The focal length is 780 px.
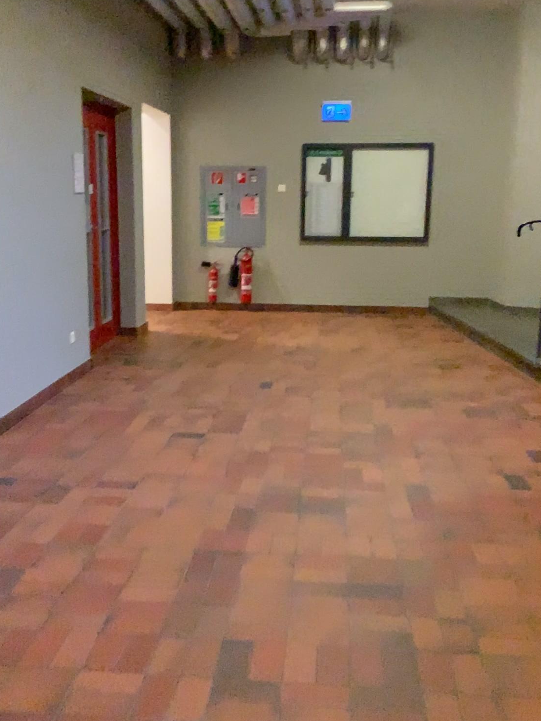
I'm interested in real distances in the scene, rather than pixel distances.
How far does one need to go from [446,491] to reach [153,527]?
4.78ft

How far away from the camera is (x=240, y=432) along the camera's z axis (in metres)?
4.74

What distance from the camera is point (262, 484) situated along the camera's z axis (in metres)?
3.92

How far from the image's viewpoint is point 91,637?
2548 mm

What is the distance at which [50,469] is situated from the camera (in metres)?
4.06

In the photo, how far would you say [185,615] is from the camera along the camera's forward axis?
269 centimetres

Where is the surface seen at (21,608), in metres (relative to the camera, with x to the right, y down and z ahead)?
(-0.86, 0.85, 2.71)

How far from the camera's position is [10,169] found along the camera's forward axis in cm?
466

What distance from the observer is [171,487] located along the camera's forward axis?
3845 mm

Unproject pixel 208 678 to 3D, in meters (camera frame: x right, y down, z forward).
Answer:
(-0.19, 0.94, 2.36)

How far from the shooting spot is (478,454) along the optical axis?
174 inches

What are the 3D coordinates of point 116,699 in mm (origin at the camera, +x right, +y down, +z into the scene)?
(-437, 962, 2247)

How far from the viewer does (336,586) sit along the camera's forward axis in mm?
2920
